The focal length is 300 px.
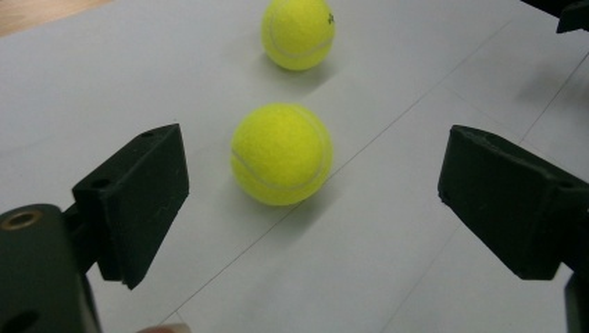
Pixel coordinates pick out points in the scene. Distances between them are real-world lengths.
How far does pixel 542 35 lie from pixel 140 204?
50.0 cm

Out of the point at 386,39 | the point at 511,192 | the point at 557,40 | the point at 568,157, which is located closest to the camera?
the point at 511,192

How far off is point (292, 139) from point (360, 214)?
8.4 centimetres

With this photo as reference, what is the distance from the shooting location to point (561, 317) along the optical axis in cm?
19.6

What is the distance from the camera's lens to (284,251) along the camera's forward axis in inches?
7.74

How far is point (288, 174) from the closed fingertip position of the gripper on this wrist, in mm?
64

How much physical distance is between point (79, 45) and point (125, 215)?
29.2 cm

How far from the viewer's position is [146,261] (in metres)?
0.076

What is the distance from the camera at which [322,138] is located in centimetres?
18.4

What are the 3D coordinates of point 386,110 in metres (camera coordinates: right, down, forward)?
(0.085, -0.052, 0.276)

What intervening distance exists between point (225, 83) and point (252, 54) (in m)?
0.048

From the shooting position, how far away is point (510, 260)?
0.073m

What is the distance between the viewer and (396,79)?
30.0 centimetres

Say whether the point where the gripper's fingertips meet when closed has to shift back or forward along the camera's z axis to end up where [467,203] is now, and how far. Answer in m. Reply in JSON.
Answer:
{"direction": "back", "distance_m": 0.022}

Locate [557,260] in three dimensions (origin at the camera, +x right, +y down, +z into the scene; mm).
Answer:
(59, 21, 67)

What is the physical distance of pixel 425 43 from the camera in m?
0.340

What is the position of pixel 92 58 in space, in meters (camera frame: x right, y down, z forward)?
(-0.182, -0.097, 0.270)

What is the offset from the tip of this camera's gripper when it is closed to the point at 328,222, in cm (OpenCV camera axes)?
(1.9, 4.4, 10.4)

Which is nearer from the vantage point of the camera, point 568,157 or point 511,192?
point 511,192

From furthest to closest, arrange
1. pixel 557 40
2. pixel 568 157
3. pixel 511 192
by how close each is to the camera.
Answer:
pixel 557 40, pixel 568 157, pixel 511 192

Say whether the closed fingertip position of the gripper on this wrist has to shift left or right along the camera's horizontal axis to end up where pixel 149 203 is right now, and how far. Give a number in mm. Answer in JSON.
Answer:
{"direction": "left", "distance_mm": 42}

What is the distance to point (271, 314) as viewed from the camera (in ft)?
0.578

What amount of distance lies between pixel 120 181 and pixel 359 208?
17.8 centimetres

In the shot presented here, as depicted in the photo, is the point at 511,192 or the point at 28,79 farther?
the point at 28,79

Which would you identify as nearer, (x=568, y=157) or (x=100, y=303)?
(x=100, y=303)

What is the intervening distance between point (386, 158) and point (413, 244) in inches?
2.83

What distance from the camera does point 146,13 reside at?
312mm
